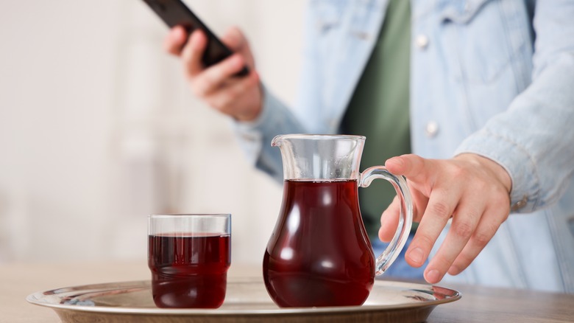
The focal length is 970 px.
Input: Quick one: is the pitcher handle under 100 millimeters wide?
Output: yes
Input: Quick one: is the glass pitcher under 300 millimeters wide?
Output: yes
Input: Quick one: is the drinking glass under 50 millimeters wide?
Output: no
Input: Work out how far the drinking glass at pixel 189,259 is from the pitcher handle at pixel 402,217. Measure in mm.
Output: 220 millimeters
